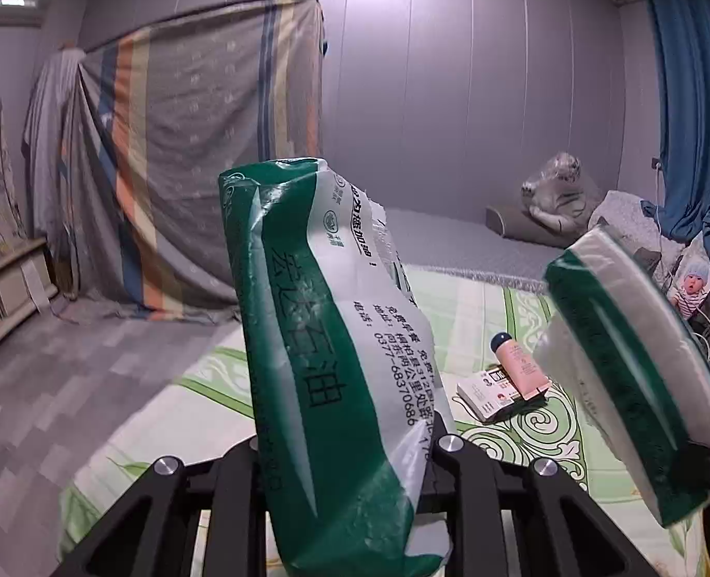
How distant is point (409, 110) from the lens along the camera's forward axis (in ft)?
5.55

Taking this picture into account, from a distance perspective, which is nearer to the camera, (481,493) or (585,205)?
(481,493)

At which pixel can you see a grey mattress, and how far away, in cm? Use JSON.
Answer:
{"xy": [460, 244], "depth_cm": 141.9}

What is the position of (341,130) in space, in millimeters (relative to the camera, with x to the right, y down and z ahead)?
(-82, -950, 1757)

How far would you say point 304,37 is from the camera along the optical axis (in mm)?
1094

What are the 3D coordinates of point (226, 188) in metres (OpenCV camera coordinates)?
(-0.045, -0.035, 0.102)

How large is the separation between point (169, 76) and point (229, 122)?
1.521 ft

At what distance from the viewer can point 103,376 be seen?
1.03 metres

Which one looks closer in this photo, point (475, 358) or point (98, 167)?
point (475, 358)

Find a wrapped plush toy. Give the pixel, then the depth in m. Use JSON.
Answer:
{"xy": [559, 193], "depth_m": 1.629}

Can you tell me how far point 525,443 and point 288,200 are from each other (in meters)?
0.35

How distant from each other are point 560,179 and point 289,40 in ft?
5.42

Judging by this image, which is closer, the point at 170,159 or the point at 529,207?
the point at 170,159

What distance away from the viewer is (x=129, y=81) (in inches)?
42.99

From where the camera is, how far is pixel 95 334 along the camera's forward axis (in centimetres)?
127.5

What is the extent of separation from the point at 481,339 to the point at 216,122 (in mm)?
1423

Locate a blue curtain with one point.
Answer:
(709, 120)

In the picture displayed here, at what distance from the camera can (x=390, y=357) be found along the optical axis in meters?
0.08

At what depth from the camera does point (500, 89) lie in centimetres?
158.1

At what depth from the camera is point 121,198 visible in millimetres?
1344
